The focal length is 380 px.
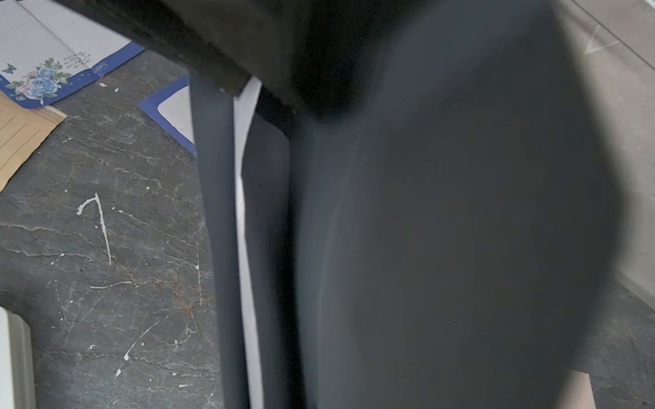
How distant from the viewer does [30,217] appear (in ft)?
1.12

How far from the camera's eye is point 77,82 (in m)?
0.41

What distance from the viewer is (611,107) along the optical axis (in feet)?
1.61

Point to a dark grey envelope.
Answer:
(422, 285)

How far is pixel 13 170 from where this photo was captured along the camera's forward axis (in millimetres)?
349

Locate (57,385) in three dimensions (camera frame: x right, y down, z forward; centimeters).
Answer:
(-21.3, 13.4, 30.0)

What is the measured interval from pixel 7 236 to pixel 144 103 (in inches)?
7.02

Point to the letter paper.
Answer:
[246, 226]

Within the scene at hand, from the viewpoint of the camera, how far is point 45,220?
34.6 cm

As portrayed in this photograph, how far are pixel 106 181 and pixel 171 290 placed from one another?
12.3 cm

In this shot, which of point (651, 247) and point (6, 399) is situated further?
point (651, 247)

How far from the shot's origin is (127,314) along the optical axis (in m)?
0.34

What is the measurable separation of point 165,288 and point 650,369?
0.69 metres

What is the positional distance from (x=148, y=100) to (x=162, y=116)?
0.075 ft

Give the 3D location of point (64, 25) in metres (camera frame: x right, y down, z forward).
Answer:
(-0.293, -0.185, 0.431)

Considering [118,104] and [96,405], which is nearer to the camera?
[96,405]

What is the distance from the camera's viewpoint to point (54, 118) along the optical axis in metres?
0.38

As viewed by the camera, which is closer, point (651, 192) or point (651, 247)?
point (651, 192)

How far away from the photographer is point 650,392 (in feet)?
1.80
